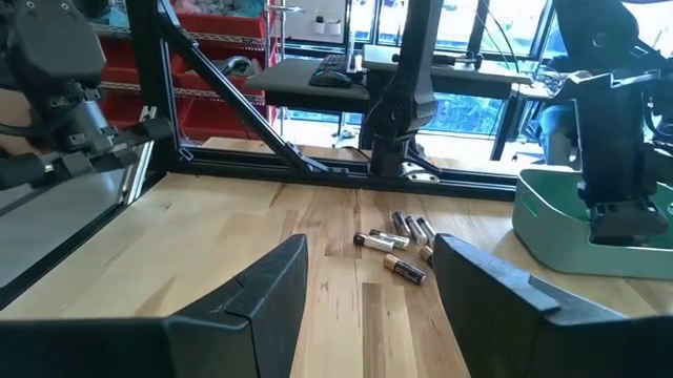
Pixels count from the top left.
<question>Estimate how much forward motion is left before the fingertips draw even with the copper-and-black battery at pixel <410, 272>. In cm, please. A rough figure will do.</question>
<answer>21 cm</answer>
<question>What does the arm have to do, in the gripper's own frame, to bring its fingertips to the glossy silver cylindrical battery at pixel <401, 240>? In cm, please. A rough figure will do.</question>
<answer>6 cm right; 15 cm down; 27 cm forward</answer>
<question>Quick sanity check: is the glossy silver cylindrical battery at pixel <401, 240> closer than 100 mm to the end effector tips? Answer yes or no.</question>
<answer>No</answer>
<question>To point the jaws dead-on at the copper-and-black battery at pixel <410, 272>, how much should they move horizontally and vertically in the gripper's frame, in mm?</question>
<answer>62 mm right; 157 mm down</answer>
